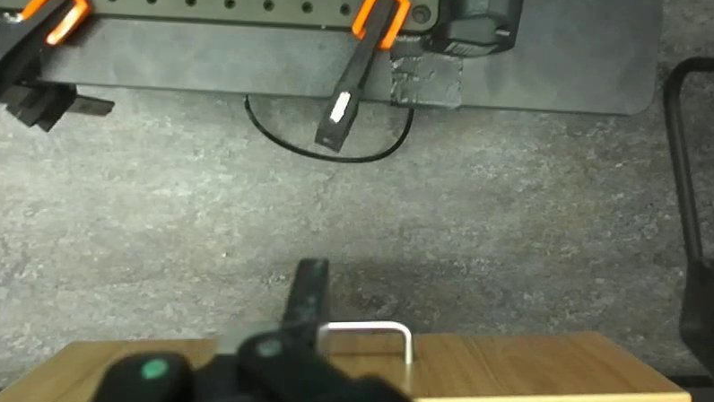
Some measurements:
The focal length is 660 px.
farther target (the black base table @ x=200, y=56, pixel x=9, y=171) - pixel x=9, y=171
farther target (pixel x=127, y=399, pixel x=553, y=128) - pixel x=553, y=128
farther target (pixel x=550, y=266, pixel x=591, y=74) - pixel x=550, y=266
